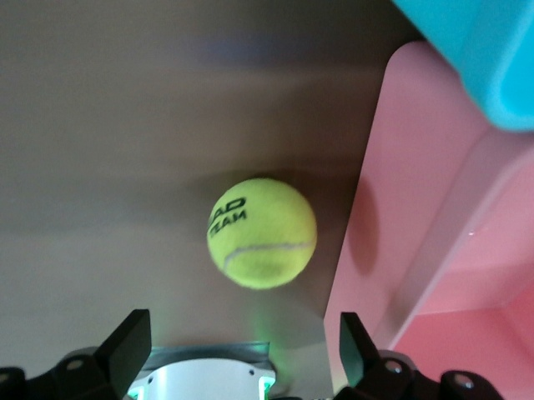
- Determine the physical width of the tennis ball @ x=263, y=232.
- The real width of the tennis ball @ x=263, y=232 is roughly 63 millimetres.
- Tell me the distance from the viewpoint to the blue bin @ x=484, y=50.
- The camera is separated from the blue bin @ x=484, y=50 by 66 millimetres.
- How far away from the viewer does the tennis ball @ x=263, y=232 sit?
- Measured from the camera, the tennis ball @ x=263, y=232 is 167 millimetres away.
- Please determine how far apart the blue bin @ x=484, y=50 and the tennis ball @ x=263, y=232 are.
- The actual distance between the blue bin @ x=484, y=50 and the tennis ball @ x=263, y=232 is close to 121 millimetres.
